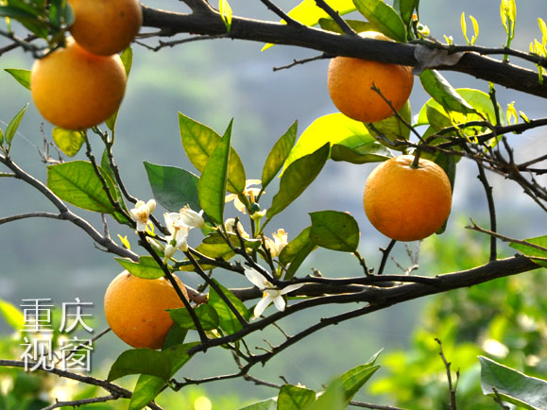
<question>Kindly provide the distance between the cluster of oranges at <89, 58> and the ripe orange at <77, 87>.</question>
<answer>2.7 cm</answer>
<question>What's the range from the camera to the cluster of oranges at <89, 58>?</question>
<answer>83.8 cm</answer>
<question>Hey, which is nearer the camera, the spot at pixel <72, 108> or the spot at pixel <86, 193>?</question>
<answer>the spot at pixel <72, 108></answer>
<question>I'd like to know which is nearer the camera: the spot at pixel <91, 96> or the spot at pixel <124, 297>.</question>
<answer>the spot at pixel <91, 96></answer>
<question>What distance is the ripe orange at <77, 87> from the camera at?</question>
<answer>82.7 cm</answer>
